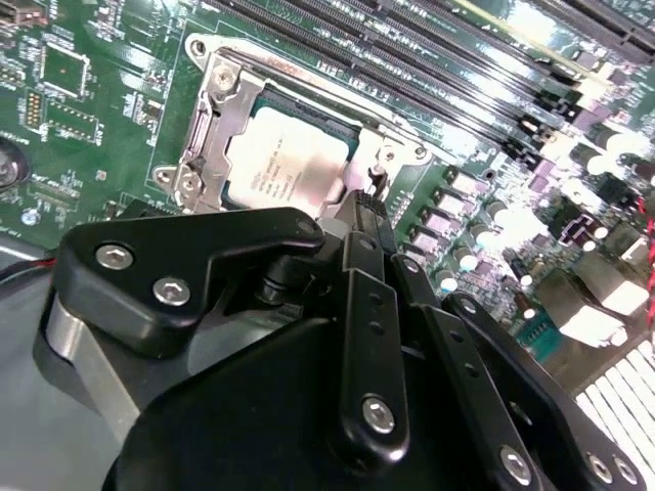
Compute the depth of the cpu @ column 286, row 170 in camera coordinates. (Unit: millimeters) 163 millimeters
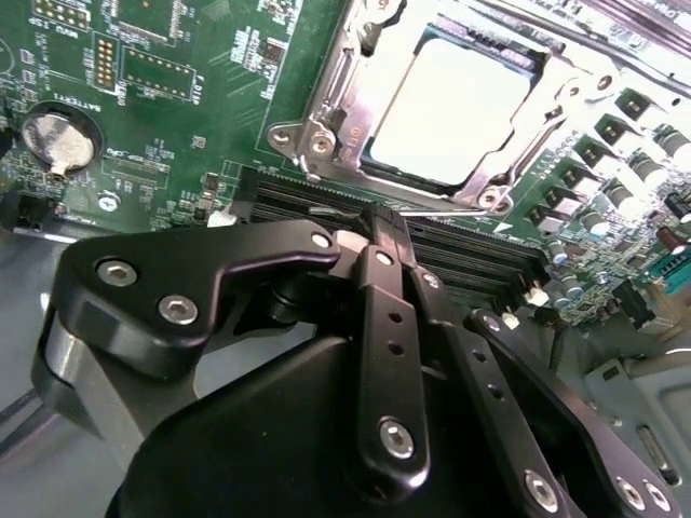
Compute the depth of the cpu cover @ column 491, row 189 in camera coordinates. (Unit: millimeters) 161 millimeters
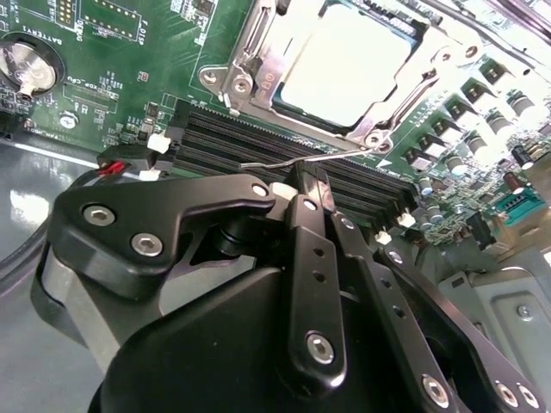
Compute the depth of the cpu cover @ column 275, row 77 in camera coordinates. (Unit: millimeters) 136 millimeters
